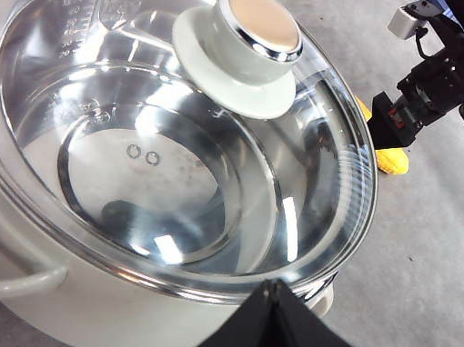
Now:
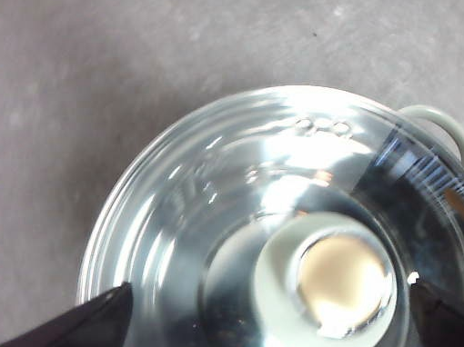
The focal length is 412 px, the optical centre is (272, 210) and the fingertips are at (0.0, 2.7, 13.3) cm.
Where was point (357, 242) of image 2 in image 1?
[270, 3]
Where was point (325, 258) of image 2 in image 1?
[250, 3]
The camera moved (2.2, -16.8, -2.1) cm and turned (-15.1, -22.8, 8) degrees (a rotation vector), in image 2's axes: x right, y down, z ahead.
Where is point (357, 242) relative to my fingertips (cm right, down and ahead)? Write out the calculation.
Match in image 1: (270, 3)
Lens distortion: small
With the camera's turn undone = (270, 3) rotated by (15.1, 22.8, -8) degrees = (413, -193)
Shift in y = -193 − 242 = -435 px
Pixels from centre = -193 − 210 = -403 px
Depth = (focal length × move down − pixels from centre × move ahead) ÷ shift = (412 × (-16.8) − (-403) × (-2.1)) ÷ (-435) = (-6921.6 − 846.3) ÷ (-435) = -7767.9 ÷ (-435) = 17.9 cm
Right of the camera = (x − centre x) × depth ÷ focal length = (357 − 272) × 17.9 ÷ 412 = 3.7 cm
Down from the camera = (y − centre y) × depth ÷ focal length = (242 − 210) × 17.9 ÷ 412 = 1.4 cm
Offset = (right, down, depth) − fingertips = (3.7, 1.4, 17.9) − (0.0, 2.7, 13.3) = (3.7, -1.3, 4.6) cm
Between the fingers? no
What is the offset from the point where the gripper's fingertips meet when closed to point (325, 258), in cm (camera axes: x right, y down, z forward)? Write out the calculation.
Match in image 1: (250, 3)
Lens distortion: small
With the camera's turn undone = (250, 3) rotated by (15.1, 22.8, -8) degrees = (387, -181)
Shift in y = -181 − 258 = -439 px
Pixels from centre = -181 − 210 = -391 px
Depth = (focal length × move down − pixels from centre × move ahead) ÷ shift = (412 × (-16.8) − (-391) × (-2.1)) ÷ (-439) = (-6921.6 − 821.1) ÷ (-439) = -7742.7 ÷ (-439) = 17.6 cm
Right of the camera = (x − centre x) × depth ÷ focal length = (325 − 272) × 17.6 ÷ 412 = 2.3 cm
Down from the camera = (y − centre y) × depth ÷ focal length = (258 − 210) × 17.6 ÷ 412 = 2.1 cm
Offset = (right, down, depth) − fingertips = (2.3, 2.1, 17.6) − (0.0, 2.7, 13.3) = (2.3, -0.6, 4.3) cm
Between the fingers? no
